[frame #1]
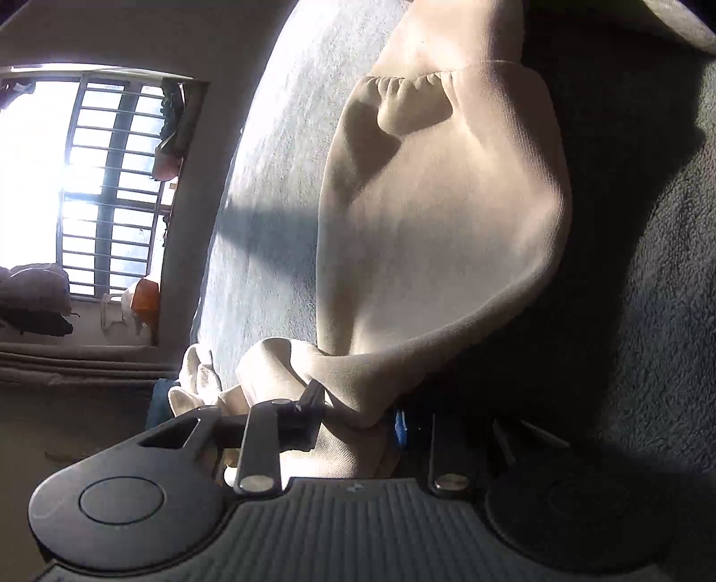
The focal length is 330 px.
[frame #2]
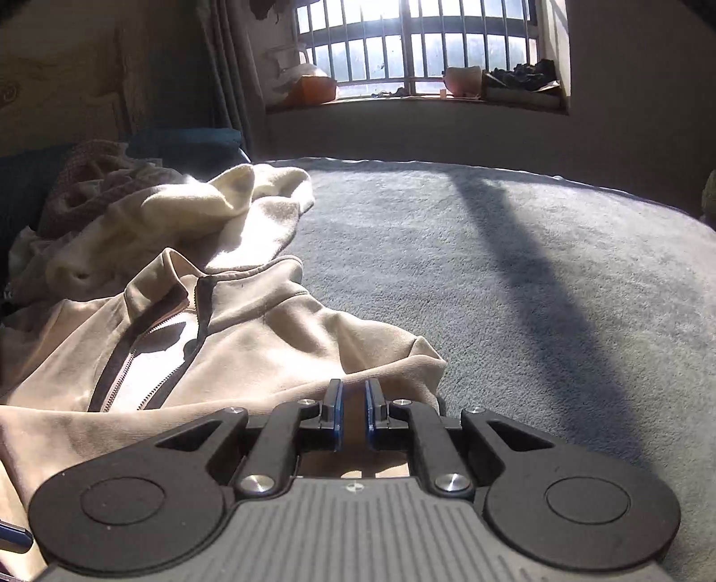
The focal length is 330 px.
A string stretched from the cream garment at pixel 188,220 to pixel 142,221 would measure 0.07 m.
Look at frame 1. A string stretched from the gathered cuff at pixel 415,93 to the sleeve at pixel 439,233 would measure 0.06 m.
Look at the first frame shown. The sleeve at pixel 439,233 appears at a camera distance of 0.13 m.
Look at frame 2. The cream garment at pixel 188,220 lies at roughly 0.43 m from the camera.
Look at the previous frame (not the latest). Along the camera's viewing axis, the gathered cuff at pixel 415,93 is 0.12 m out.
